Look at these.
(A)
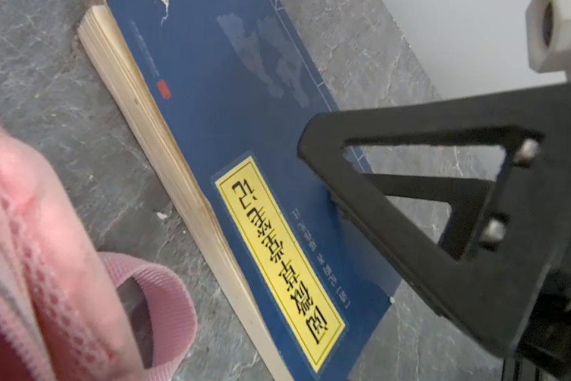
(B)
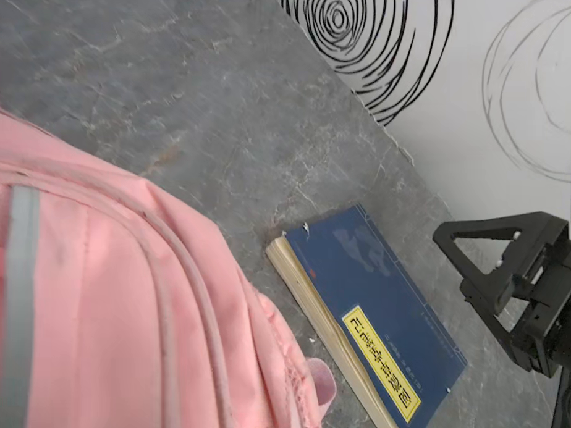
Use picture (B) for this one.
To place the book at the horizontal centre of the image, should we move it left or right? Left
